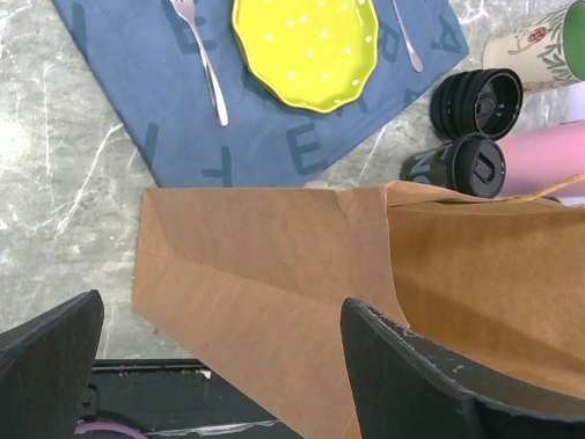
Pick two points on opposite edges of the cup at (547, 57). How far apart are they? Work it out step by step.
True size ≈ 9.9 cm
Opposite edges: (532, 18), (559, 86)
Apparent size = √((559 - 532)² + (86 - 18)²) = 73 px
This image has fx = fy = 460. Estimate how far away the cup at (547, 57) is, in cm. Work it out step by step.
Distance from the camera = focal length × true size / apparent size = 460 × 9.9 / 73 = 62.4 cm
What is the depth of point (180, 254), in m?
0.38
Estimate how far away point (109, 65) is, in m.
0.42
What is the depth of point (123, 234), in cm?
44.1
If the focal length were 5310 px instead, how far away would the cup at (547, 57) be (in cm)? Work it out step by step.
Distance from the camera = focal length × true size / apparent size = 5310 × 9.9 / 73 = 720.1 cm
